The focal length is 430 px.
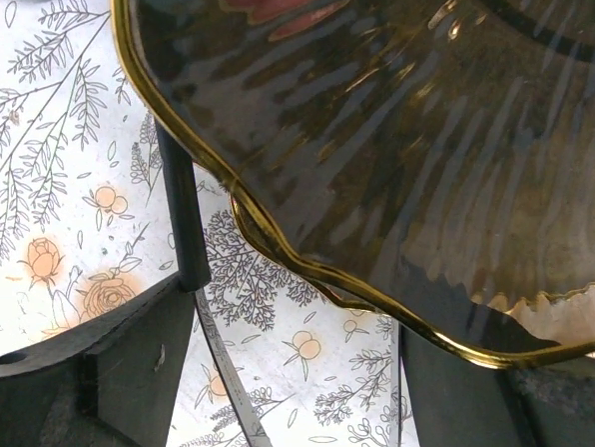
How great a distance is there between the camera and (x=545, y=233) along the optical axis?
0.190m

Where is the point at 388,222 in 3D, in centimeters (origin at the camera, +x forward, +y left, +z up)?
(18.9, -4.0, 0.0)

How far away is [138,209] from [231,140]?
58 mm

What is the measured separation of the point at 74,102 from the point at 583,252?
0.240 metres

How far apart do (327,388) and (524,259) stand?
0.109m

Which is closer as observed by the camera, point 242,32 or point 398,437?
point 242,32

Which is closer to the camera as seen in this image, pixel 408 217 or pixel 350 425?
pixel 408 217

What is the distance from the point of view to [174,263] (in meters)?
0.205

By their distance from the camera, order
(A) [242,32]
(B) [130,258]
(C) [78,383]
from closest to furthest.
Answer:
(C) [78,383], (A) [242,32], (B) [130,258]

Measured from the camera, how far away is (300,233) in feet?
0.612

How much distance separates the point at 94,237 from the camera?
0.673 ft

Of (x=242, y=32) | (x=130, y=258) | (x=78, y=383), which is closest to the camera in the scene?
(x=78, y=383)

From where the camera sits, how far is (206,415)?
213 millimetres

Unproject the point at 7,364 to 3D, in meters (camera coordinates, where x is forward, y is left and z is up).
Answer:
(0.073, 0.050, -0.024)

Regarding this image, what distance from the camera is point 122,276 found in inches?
8.14

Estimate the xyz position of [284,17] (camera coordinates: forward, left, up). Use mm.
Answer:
(181, 6, 86)

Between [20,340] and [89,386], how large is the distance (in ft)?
0.573

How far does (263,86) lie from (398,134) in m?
0.062

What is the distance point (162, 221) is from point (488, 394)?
16.4 centimetres

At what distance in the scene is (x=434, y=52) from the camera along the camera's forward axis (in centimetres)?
18.5

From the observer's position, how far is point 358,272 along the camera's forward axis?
18.9 cm

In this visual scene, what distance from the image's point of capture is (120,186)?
0.202 metres

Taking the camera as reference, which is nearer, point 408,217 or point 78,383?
point 78,383
